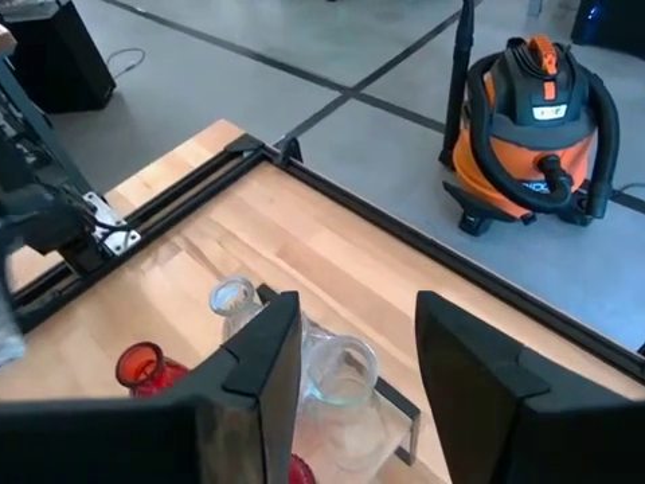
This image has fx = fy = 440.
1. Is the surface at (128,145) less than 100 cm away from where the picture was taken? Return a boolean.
false
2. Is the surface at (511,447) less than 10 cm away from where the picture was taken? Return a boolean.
true
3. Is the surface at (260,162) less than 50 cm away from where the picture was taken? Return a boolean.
false
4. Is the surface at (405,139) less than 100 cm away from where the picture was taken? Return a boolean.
false
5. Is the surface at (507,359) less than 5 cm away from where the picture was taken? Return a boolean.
false
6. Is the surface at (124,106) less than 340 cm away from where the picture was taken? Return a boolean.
true
